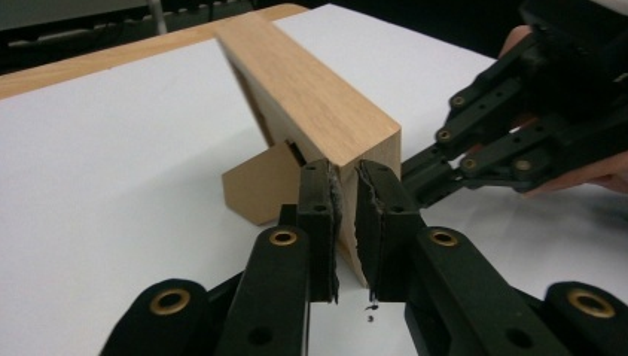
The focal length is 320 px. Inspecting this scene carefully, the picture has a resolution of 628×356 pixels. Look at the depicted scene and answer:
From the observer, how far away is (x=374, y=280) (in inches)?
3.18

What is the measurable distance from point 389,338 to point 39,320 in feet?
0.603

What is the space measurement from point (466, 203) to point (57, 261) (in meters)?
0.283

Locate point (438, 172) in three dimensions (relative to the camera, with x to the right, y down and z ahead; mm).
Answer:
(63, -3, 164)

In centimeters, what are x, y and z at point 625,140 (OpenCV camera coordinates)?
(13.8, -1.6, 14.2)

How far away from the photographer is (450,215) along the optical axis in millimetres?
245

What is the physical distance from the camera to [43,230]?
20.5 cm

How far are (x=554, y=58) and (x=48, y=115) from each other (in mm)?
378

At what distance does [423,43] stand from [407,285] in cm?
49.6

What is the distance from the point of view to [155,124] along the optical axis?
0.961 feet

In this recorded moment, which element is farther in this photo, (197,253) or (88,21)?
(88,21)

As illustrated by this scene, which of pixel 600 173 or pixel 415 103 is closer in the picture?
pixel 600 173

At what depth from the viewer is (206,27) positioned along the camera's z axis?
50.0cm

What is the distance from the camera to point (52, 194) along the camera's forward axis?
226 mm

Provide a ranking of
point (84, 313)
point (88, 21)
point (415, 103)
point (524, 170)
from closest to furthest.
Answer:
point (524, 170)
point (84, 313)
point (415, 103)
point (88, 21)

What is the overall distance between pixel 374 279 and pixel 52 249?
8.24 inches

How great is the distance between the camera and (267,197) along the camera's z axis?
0.203m

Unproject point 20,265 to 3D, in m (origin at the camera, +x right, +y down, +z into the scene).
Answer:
(-0.171, 0.051, 0.186)

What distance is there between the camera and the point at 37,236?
0.201 meters

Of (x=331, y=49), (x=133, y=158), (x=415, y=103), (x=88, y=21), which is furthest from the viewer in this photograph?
(x=88, y=21)

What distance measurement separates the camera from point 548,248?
230mm

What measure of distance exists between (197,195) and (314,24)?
385 millimetres
